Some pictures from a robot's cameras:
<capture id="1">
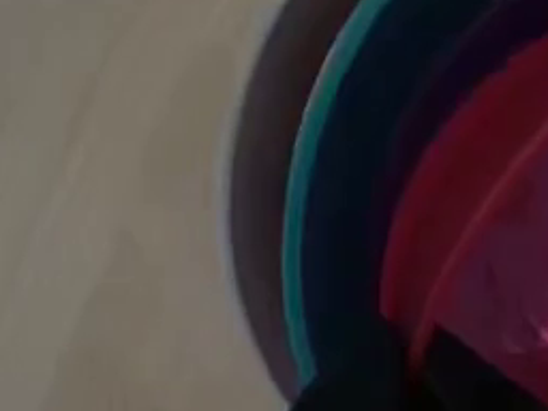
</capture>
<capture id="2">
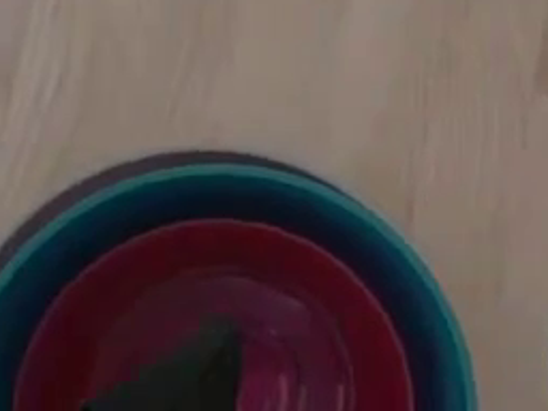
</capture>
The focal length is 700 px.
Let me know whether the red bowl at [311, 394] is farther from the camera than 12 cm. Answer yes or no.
yes
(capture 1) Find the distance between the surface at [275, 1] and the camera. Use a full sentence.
From the lens, the surface at [275, 1] is about 19.9 cm away.
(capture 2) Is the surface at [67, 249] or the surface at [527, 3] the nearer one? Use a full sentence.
The nearer to the camera, of the surface at [67, 249] and the surface at [527, 3], is the surface at [67, 249].
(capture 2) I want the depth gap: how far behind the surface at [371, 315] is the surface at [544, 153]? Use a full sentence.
Seen from the camera, the surface at [544, 153] lies further off than the surface at [371, 315] by about 7.8 cm.
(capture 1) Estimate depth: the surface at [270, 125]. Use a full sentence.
The camera's distance to the surface at [270, 125] comes out to 20.6 cm.
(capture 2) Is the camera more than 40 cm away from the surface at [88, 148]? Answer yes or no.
no
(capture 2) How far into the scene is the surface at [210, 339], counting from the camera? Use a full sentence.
The estimated depth of the surface at [210, 339] from the camera is 9.6 cm.
